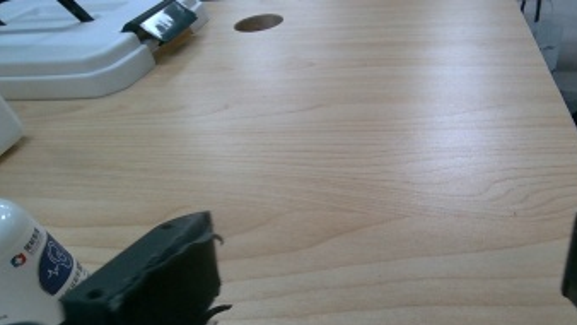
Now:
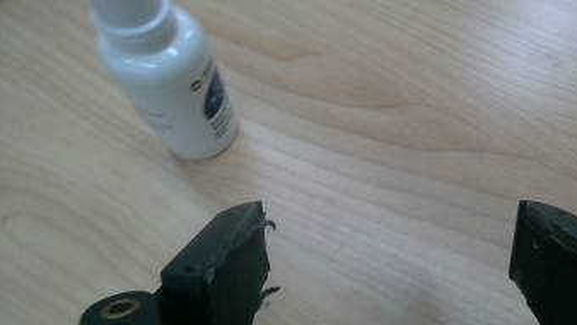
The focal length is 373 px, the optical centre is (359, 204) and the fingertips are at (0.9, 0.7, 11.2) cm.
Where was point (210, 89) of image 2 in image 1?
[44, 261]
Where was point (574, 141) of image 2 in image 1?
[444, 186]
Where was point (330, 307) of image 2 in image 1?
out of view
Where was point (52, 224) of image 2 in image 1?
out of view
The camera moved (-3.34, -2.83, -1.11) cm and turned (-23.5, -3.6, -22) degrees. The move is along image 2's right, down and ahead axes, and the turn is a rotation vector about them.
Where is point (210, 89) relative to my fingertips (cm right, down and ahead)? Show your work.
Match in image 1: (44, 261)
Lens distortion: small
Without the rotation = (44, 261) rotated by (23.5, 3.6, 22) degrees = (88, -15)
Parallax in x = 88 - 210 = -122 px
Pixels from centre = 88 - 359 = -271 px
Depth = (focal length × move right - pixels from centre × move ahead) / parallax = (373 × (-3.34) - (-271) × (-1.11)) / (-122) = (-1245.82 - 300.81) / (-122) = -1546.63 / (-122) = 12.7 cm
Right of the camera = (x - centre x) × depth / focal length = (210 - 359) × 12.7 / 373 = -5.1 cm
Down from the camera = (y - centre y) × depth / focal length = (89 - 204) × 12.7 / 373 = -3.9 cm
Offset = (right, down, depth) - fingertips = (-5.1, -3.9, 12.7) - (0.9, 0.7, 11.2) = (-6.0, -4.6, 1.5) cm
Between the fingers? no
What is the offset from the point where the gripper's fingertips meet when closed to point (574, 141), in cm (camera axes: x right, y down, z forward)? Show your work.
Match in image 1: (444, 186)
Lens distortion: small
Without the rotation = (444, 186) rotated by (23.5, 3.6, 22) degrees = (510, 67)
Parallax in y = 67 - 141 = -74 px
Pixels from centre = 67 - 204 = -137 px
Depth = (focal length × move down - pixels from centre × move ahead) / parallax = (373 × (-2.83) - (-137) × (-1.11)) / (-74) = (-1055.59 - 152.07) / (-74) = -1207.66 / (-74) = 16.3 cm
Right of the camera = (x - centre x) × depth / focal length = (574 - 359) × 16.3 / 373 = 9.4 cm
Down from the camera = (y - centre y) × depth / focal length = (141 - 204) × 16.3 / 373 = -2.8 cm
Offset = (right, down, depth) - fingertips = (9.4, -2.8, 16.3) - (0.9, 0.7, 11.2) = (8.5, -3.5, 5.1) cm
Between the fingers? no
